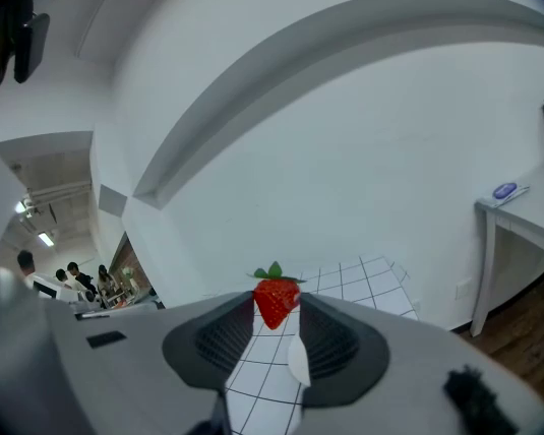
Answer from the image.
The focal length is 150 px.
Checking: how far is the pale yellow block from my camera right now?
pale yellow block not visible

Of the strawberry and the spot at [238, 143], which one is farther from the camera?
the spot at [238, 143]

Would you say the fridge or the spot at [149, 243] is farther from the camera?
can't see any fridge

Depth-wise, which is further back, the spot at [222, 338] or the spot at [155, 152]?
the spot at [155, 152]

